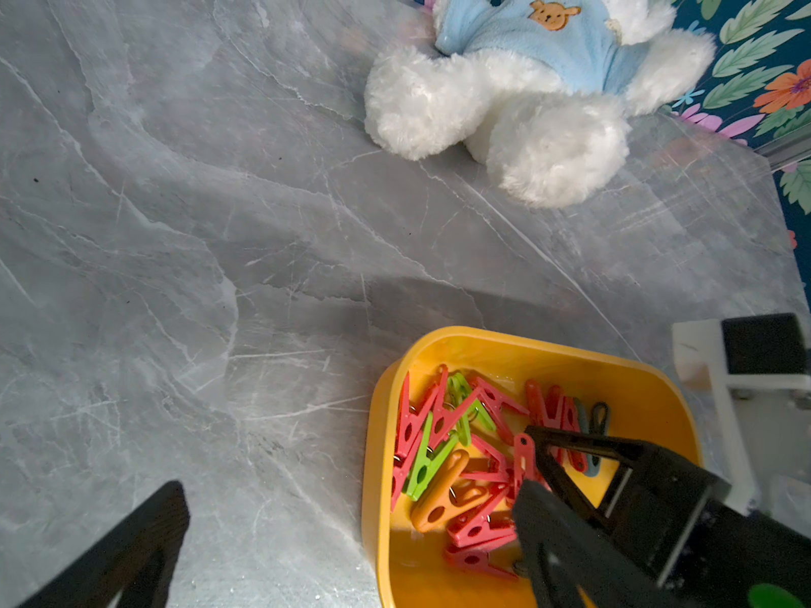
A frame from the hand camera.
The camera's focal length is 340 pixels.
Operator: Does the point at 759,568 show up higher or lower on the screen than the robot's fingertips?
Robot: In the shot, the point at 759,568 appears lower than the robot's fingertips.
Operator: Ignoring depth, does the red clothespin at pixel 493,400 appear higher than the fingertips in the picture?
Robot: Yes.
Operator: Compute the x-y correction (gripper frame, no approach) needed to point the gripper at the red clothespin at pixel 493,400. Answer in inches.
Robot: Aligning the claw with the red clothespin at pixel 493,400 in the gripper's frame takes 4.1in to the right and 3.6in down.
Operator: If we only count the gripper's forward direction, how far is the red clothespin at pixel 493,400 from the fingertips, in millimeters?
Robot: Only counting the approach direction, the red clothespin at pixel 493,400 is forward of the fingertip plane by 142mm.
